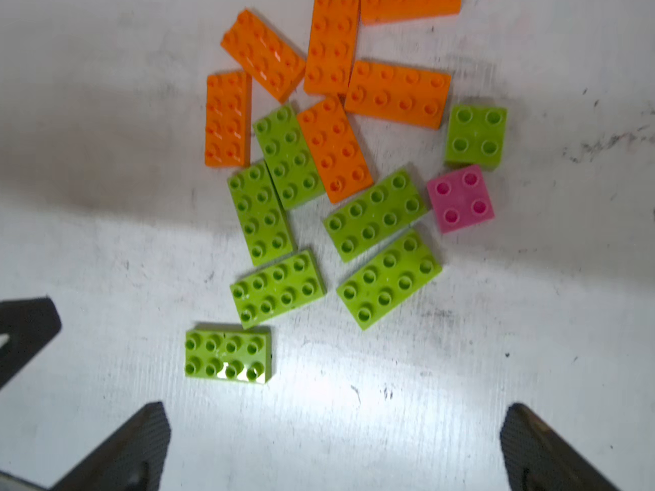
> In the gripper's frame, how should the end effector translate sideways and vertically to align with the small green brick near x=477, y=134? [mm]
89 millimetres right / 47 millimetres up
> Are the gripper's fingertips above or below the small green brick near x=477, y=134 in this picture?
below
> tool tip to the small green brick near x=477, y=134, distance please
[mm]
roughly 180 millimetres
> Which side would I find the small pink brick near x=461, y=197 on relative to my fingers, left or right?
right
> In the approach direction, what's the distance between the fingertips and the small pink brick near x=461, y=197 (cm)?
roughly 13.4 centimetres
